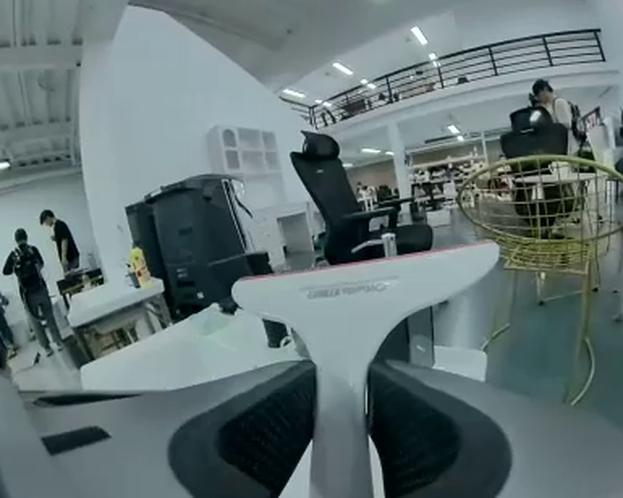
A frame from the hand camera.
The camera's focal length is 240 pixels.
**Question:** Point to the T-shaped squeegee. Answer "unknown" if you can't see it.
**Answer:** (364, 290)

**Question:** Report the depth value at the surface at (465, 59).
**Answer:** 3.57 m

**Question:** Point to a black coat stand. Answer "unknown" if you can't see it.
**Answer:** unknown

